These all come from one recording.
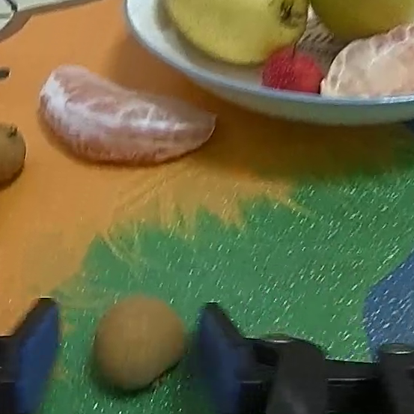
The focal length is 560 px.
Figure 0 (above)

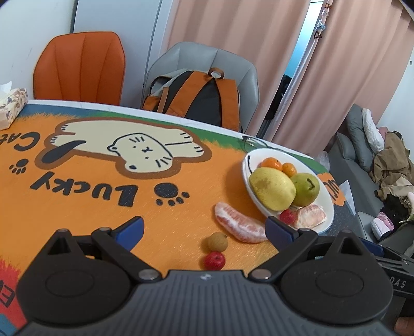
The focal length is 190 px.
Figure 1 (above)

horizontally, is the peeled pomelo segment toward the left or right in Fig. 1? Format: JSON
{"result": "right"}
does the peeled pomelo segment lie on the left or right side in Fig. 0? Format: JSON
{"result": "left"}
